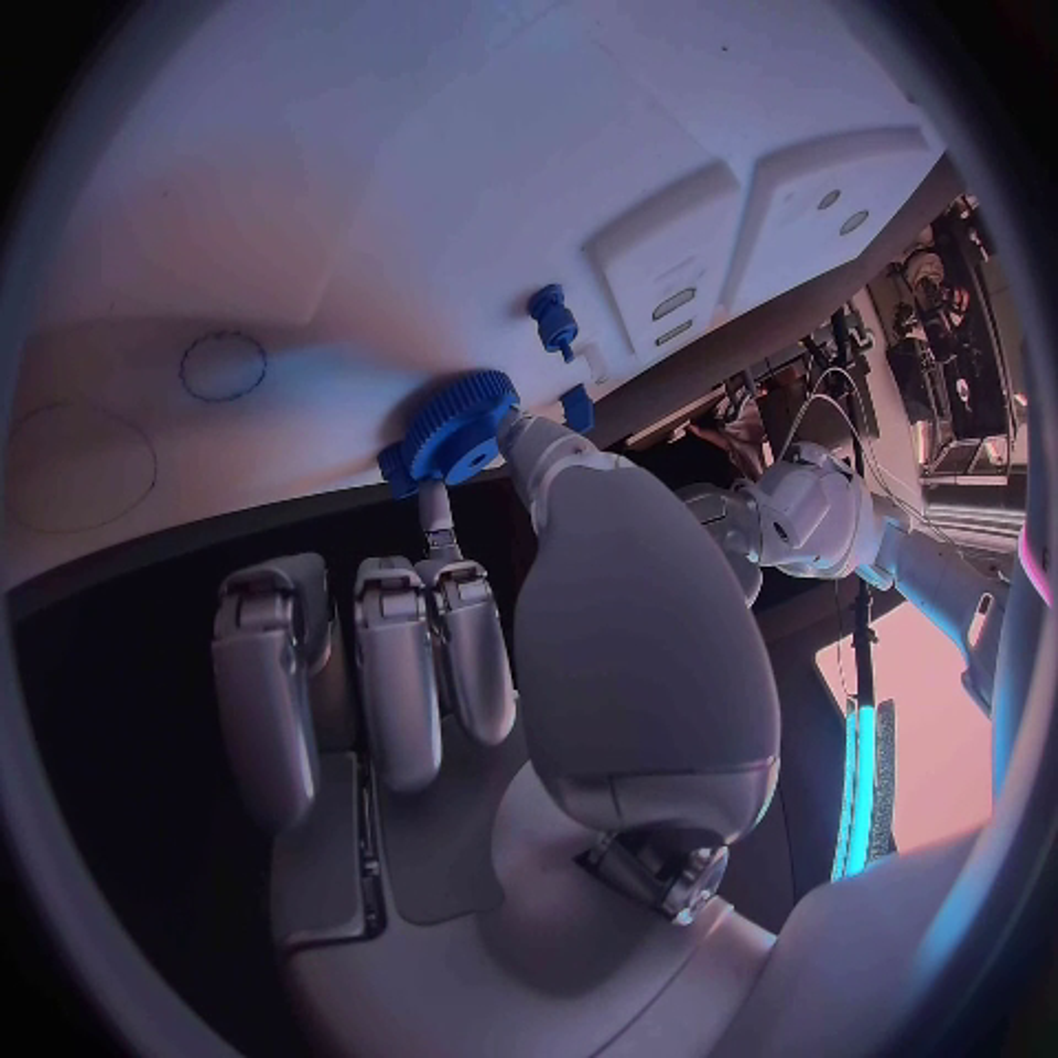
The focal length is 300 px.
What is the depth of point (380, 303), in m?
0.07
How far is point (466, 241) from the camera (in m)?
0.06
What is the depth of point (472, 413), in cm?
13.1
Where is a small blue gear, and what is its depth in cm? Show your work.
Pixel: (450, 439)
Edge pixels: (396, 493), (510, 379)
Size in the image = sqrt((510 - 396)^2 + (493 - 379)^2) = 161 px
Actual size: about 7.6 cm
Depth = focal length * actual size / size in the image = 300 * 7.6 / 161 = 14.2 cm
